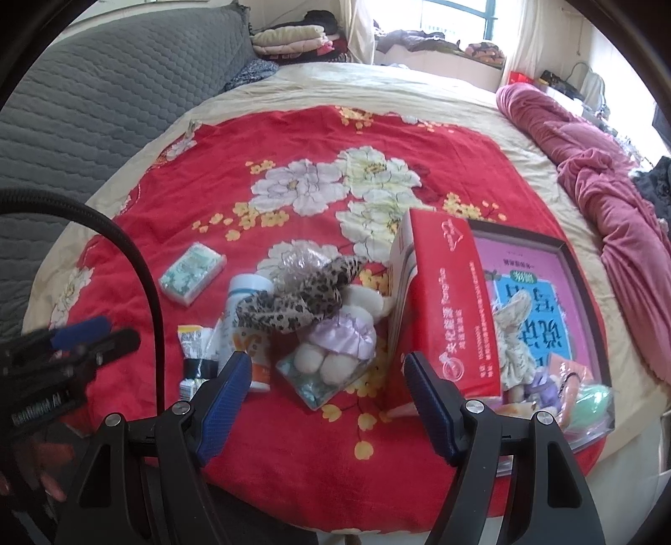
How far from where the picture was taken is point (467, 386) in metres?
0.144

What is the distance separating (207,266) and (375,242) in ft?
0.668

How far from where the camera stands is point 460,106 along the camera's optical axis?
74.5 cm

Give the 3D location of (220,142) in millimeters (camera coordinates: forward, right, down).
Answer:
(508, -261, -345)

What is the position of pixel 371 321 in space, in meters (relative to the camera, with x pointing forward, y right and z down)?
(0.217, 0.035, 0.029)

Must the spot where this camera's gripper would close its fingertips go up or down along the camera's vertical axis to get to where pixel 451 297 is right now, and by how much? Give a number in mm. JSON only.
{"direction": "up", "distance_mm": 29}

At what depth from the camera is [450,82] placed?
1.055 meters

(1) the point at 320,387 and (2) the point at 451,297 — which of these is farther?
(1) the point at 320,387

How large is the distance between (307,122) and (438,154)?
1.013 feet

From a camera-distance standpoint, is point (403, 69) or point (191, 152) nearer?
point (191, 152)

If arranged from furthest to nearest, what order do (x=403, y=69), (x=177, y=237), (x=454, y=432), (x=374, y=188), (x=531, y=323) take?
(x=403, y=69) > (x=374, y=188) > (x=177, y=237) > (x=531, y=323) > (x=454, y=432)

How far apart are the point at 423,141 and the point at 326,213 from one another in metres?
0.341

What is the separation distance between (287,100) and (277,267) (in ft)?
2.378

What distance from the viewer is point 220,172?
43.6 cm

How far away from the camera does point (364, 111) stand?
1.797ft

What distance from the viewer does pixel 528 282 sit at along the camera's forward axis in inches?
10.95

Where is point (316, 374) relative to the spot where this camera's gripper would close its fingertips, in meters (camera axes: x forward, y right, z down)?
(0.062, -0.011, 0.031)

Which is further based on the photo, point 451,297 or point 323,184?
point 323,184

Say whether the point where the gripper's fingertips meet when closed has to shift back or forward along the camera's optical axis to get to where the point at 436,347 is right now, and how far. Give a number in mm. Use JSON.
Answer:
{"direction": "forward", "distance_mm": 31}

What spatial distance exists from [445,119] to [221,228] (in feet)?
2.394

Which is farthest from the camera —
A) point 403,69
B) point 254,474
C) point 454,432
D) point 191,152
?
point 403,69

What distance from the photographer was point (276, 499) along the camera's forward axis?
0.523ft

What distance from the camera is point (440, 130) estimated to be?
51.8 cm

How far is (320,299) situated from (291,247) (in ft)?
0.475

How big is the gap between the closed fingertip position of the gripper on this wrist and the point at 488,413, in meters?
0.081

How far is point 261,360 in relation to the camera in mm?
211

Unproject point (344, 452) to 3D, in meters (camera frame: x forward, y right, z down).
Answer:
(0.182, 0.012, 0.136)
